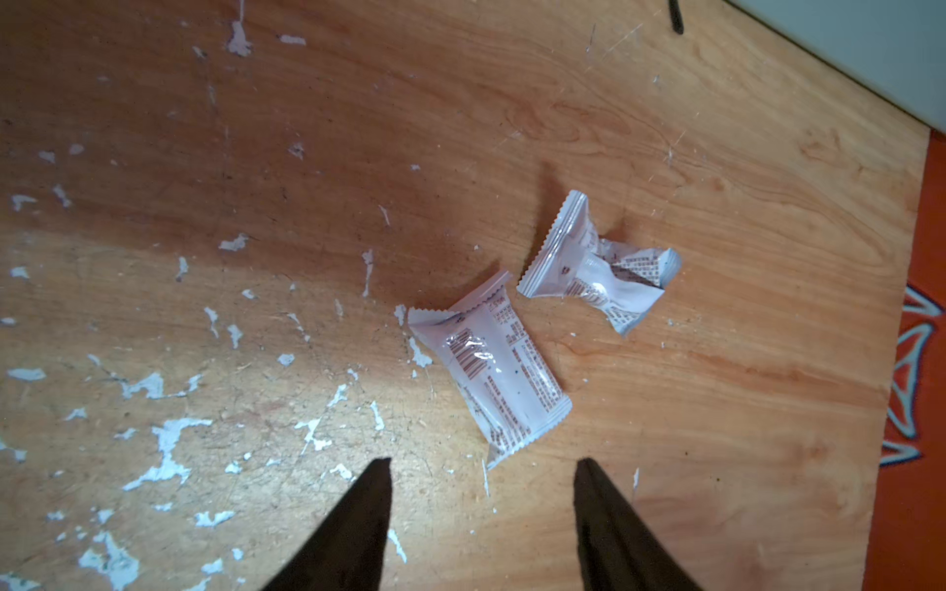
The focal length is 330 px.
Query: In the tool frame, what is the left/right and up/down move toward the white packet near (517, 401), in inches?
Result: Go 0.8 inches to the right and 1.3 inches down.
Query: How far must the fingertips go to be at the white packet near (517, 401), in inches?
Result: Around 2.7 inches to the white packet near (517, 401).
